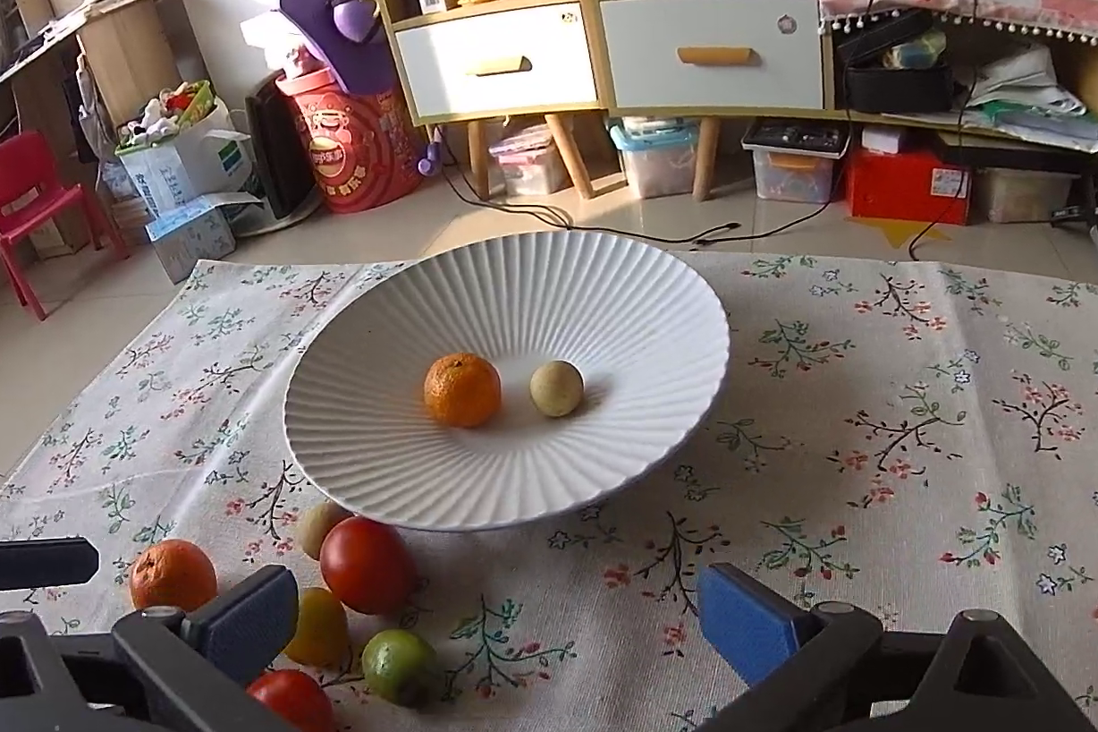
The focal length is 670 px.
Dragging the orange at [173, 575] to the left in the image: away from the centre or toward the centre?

Away from the centre

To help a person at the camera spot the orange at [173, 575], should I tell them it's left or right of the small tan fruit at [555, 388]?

Left

